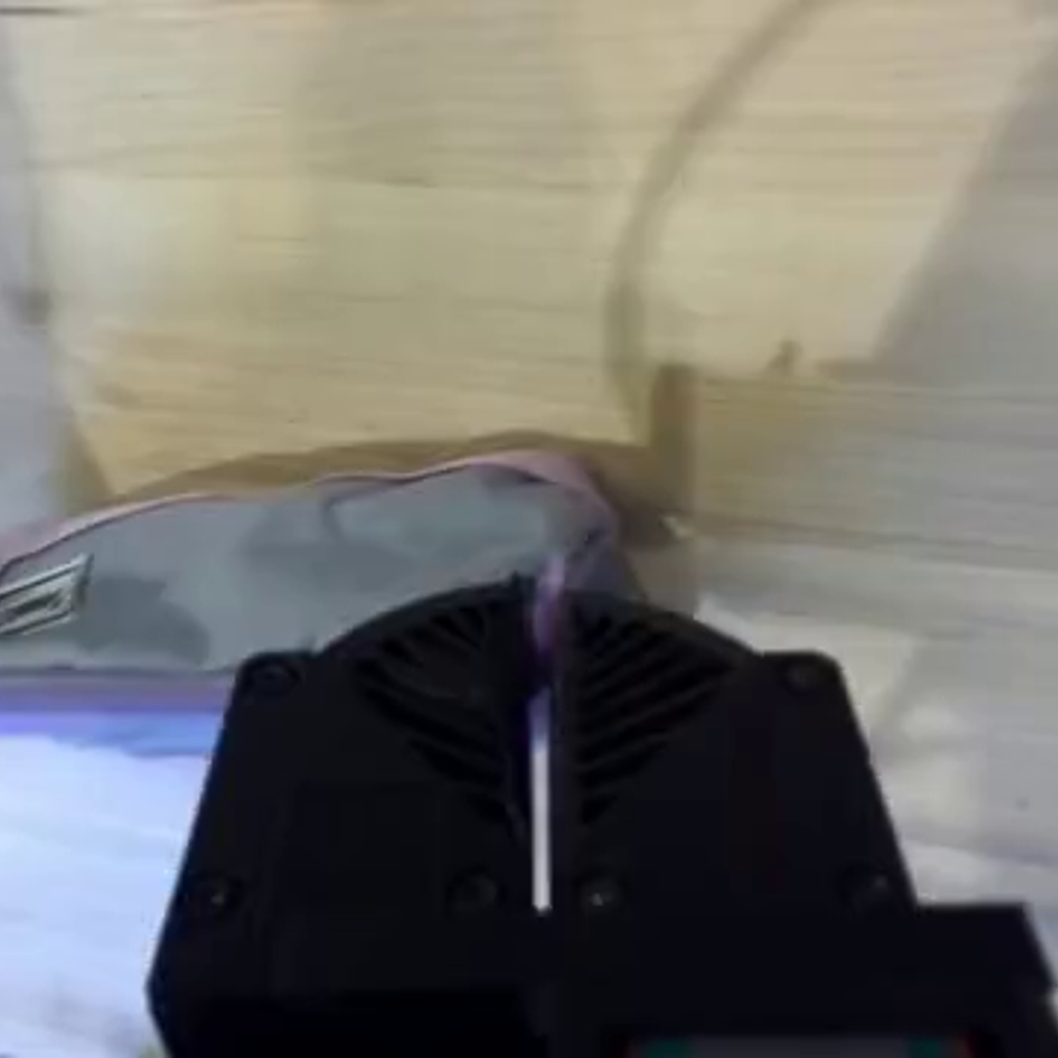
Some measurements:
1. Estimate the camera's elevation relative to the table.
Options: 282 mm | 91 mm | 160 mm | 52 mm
282 mm
